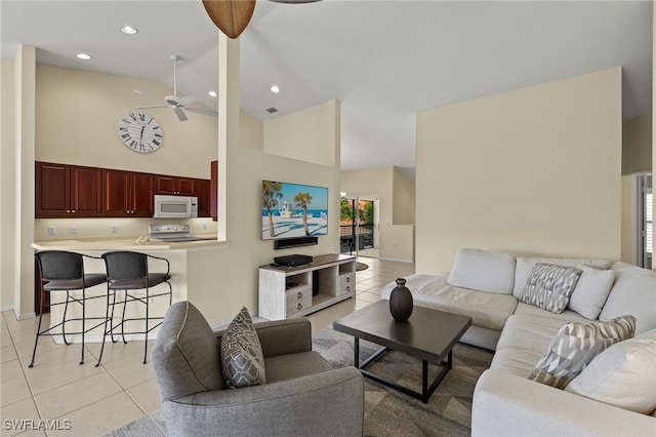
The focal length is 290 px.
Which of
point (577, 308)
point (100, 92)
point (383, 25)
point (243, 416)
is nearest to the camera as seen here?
point (243, 416)

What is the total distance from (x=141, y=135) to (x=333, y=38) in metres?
3.68

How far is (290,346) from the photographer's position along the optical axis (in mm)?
1764

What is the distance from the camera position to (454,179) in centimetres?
427

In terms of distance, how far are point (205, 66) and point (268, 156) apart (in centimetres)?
200

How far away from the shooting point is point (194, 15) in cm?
325

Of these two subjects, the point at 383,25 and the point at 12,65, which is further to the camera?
the point at 12,65

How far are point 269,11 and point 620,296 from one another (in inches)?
162

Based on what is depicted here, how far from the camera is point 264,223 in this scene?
3729 mm

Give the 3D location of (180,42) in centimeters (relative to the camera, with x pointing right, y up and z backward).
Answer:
(-194, 231, -377)

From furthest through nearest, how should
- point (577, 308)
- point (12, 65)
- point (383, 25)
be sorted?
point (12, 65) → point (383, 25) → point (577, 308)

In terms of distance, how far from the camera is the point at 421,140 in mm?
4590

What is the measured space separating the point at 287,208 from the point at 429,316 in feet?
7.71

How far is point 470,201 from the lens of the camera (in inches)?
163

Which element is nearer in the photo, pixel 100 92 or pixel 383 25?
pixel 383 25

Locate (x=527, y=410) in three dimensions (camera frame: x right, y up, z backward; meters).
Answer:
(0.73, -0.71, -1.05)

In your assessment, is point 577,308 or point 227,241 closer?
point 577,308

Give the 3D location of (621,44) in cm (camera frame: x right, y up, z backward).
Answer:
(299, 177, -291)

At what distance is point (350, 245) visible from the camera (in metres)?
8.78

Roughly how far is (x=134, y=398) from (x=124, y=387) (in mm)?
197

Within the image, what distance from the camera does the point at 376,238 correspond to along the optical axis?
29.4ft

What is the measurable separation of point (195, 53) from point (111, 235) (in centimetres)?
313

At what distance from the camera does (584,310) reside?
2357 millimetres
